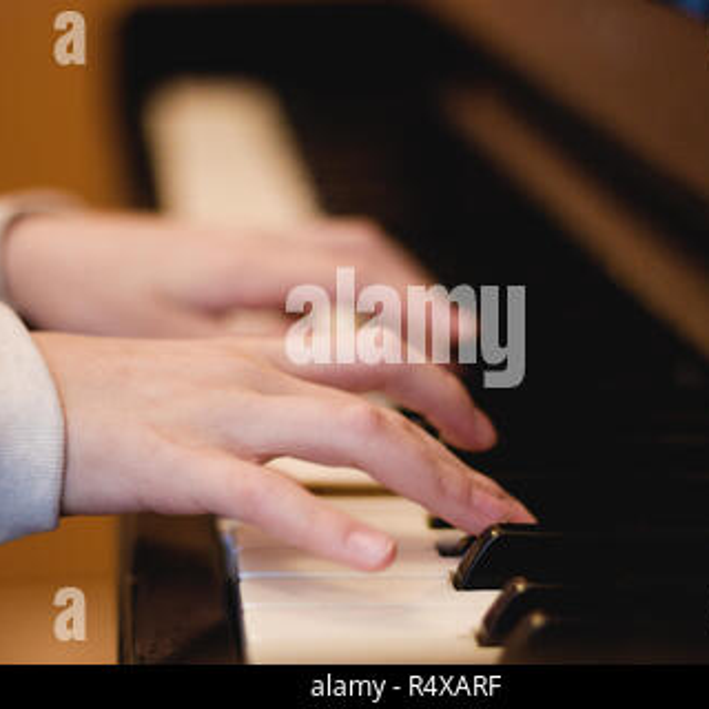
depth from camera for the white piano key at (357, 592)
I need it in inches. About 15.9 in
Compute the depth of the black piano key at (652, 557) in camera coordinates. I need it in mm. About 399 mm
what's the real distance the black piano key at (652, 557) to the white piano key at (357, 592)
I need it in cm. About 6.4 cm
